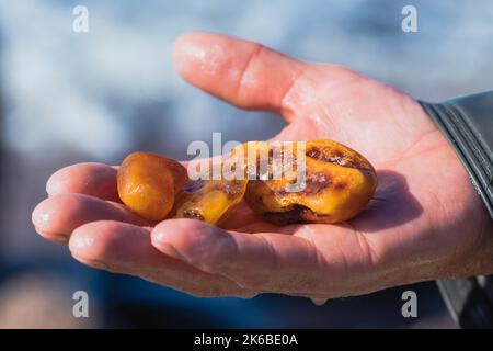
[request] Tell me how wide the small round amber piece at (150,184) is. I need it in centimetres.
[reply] 2.8 cm
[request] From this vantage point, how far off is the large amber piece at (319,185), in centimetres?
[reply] 40.3 cm
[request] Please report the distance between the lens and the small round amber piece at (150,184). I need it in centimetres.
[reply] 39.5 cm
